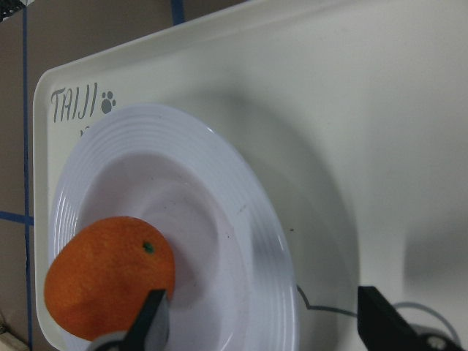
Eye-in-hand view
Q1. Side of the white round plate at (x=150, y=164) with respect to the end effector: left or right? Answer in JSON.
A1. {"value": "left"}

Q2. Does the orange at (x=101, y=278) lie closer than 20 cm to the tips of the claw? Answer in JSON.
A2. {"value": true}

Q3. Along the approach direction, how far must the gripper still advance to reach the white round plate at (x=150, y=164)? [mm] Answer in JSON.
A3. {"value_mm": 66}

